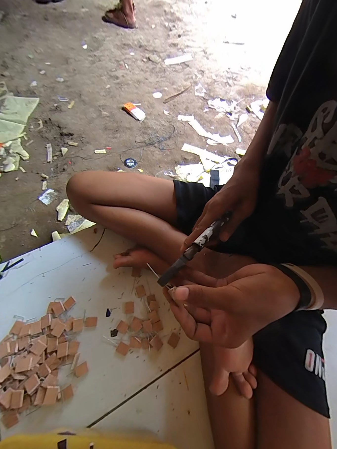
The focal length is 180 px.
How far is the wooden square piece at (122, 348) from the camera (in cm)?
38.8
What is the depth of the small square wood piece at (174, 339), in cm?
39.7
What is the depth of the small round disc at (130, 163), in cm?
75.3
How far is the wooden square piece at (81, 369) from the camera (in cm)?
36.5
